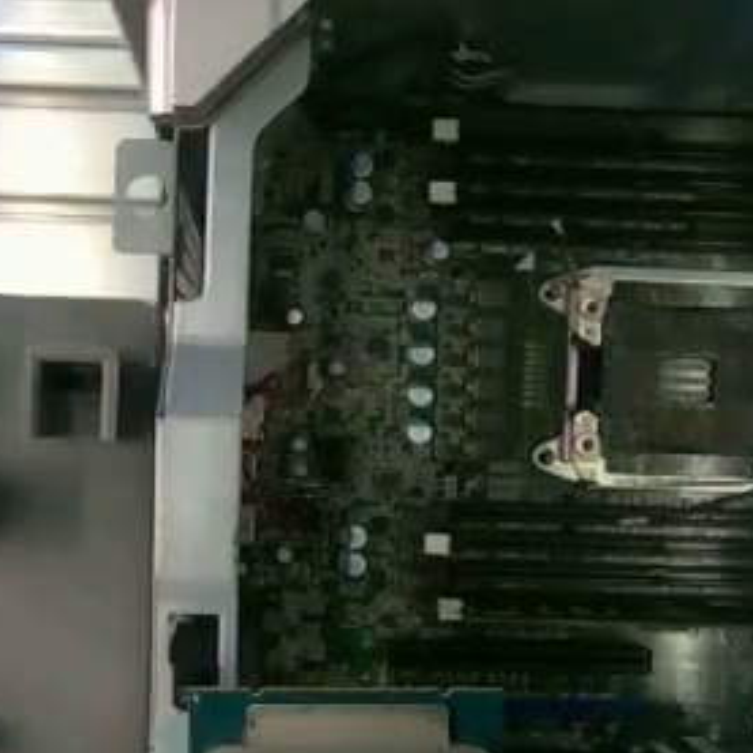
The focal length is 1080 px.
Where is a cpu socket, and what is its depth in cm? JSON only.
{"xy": [694, 384], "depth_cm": 36.7}
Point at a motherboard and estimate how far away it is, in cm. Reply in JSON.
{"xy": [670, 430], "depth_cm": 36.8}
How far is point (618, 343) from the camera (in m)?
0.367
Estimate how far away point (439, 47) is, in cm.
31.6
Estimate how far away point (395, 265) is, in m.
0.368
